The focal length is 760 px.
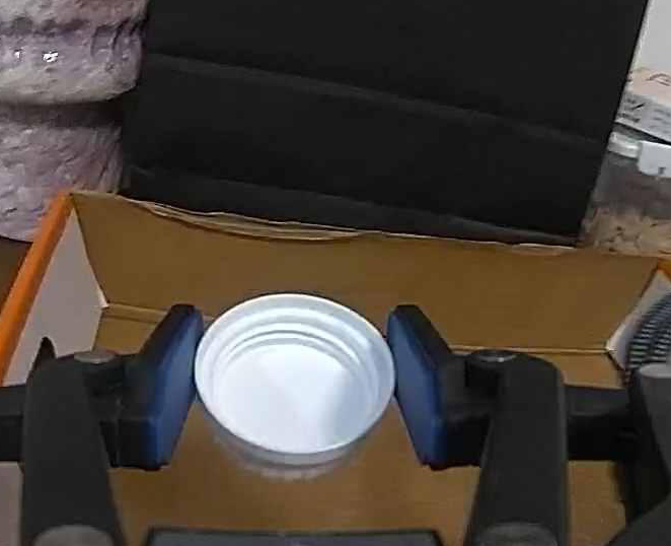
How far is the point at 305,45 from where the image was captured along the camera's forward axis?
14.79 inches

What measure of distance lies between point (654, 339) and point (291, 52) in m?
0.254

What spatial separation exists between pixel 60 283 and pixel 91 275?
5.1 centimetres

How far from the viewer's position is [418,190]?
41.6cm

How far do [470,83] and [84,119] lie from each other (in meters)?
0.216

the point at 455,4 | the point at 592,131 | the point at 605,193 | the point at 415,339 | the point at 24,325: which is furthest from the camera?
the point at 605,193

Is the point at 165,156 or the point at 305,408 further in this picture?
the point at 165,156

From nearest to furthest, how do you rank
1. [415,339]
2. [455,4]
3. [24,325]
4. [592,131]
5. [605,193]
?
[415,339], [24,325], [455,4], [592,131], [605,193]

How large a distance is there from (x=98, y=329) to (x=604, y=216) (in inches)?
11.93

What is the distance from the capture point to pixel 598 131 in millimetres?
394

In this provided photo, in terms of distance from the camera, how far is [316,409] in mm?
146

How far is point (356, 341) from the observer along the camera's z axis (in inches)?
6.10

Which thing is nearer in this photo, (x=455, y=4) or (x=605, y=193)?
(x=455, y=4)

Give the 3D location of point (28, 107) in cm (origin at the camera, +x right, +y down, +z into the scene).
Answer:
(-17.0, -8.8, 38.6)

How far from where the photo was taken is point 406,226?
0.424 metres

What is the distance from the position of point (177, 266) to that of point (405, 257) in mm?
116

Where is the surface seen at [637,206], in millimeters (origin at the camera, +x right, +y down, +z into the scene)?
(189, -36, 446)

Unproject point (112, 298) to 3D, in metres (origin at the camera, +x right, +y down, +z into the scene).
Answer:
(-0.116, 0.016, 0.385)

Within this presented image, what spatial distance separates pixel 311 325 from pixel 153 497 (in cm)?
18.1

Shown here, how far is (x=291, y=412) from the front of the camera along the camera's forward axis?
0.474 ft

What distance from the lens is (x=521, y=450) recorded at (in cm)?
8.4

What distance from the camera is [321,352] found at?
15.4cm
